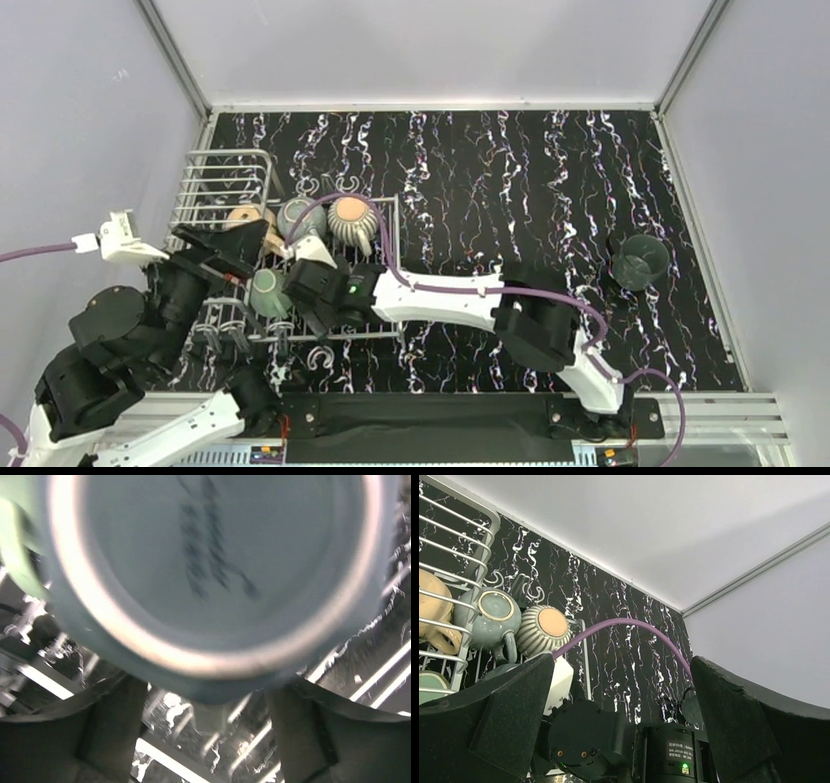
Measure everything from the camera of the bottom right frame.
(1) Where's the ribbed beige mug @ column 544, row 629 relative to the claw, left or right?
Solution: Left
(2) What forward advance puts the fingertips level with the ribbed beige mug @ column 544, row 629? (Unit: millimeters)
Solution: 202 mm
